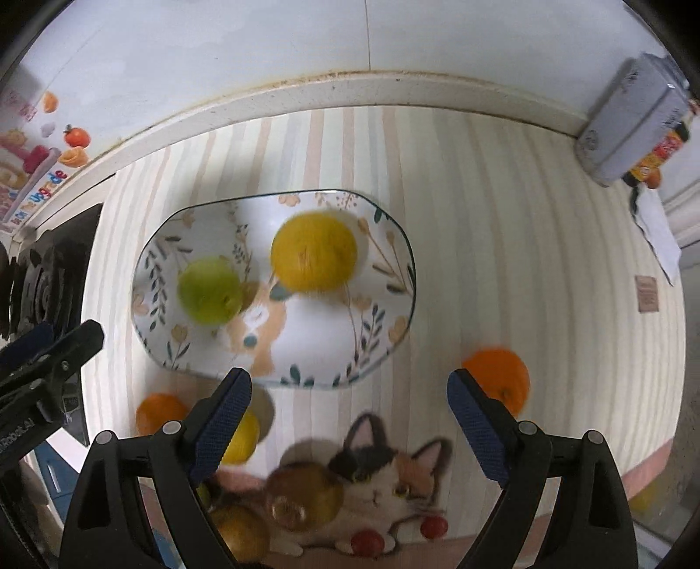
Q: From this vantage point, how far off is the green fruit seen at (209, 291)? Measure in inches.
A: 7.2 in
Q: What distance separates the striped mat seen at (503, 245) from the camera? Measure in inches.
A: 8.7 in
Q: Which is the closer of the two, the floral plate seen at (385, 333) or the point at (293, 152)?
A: the floral plate seen at (385, 333)
